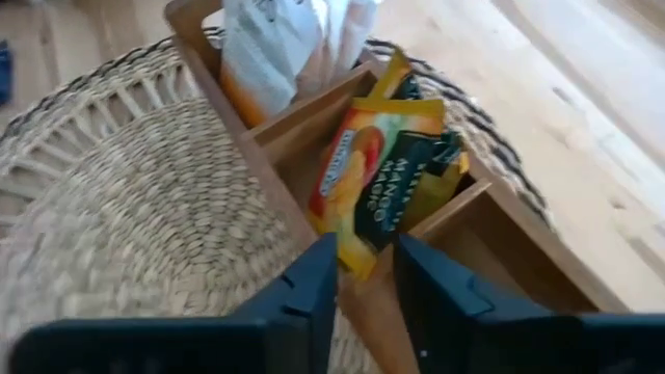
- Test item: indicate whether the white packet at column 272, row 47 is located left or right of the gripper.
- left
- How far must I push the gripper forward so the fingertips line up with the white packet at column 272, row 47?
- 7.2 centimetres
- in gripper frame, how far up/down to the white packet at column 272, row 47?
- up by 6.2 centimetres
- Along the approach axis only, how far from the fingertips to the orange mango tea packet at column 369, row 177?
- 2.9 centimetres
